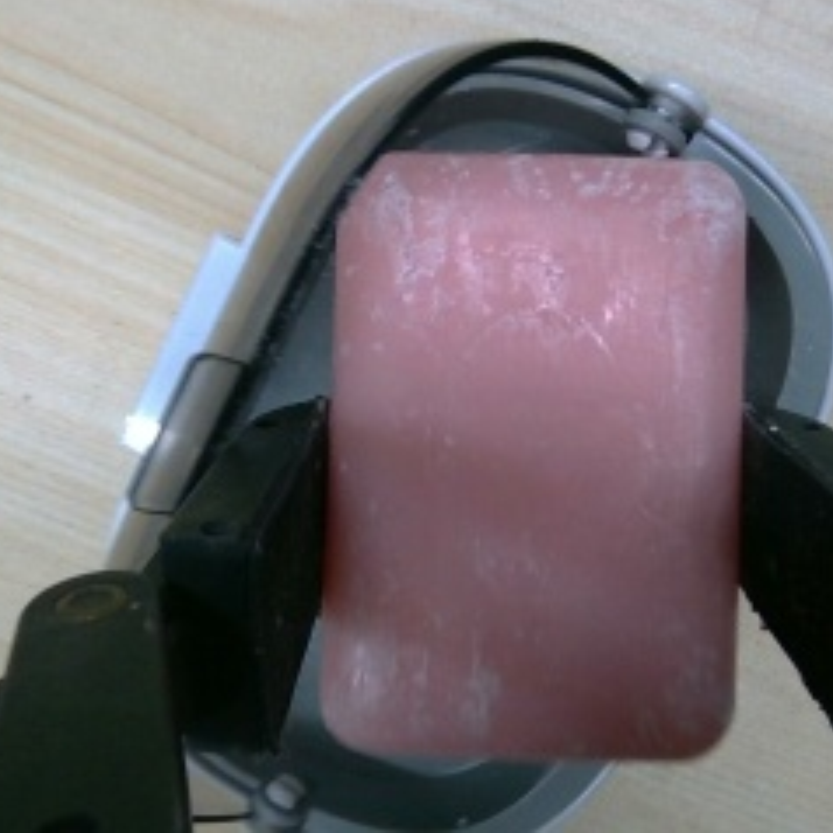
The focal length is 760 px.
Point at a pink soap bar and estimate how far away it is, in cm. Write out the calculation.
Location: (540, 344)
Endpoints: (524, 758), (543, 156)
Size in the image = √((543 - 524)² + (758 - 156)²) = 602 px
True size ≈ 6.6 cm
Depth = focal length · true size / size in the image = 760 · 6.6 / 602 = 8.3 cm
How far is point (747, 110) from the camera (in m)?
0.148
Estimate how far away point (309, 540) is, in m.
0.084
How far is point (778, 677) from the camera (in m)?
0.166
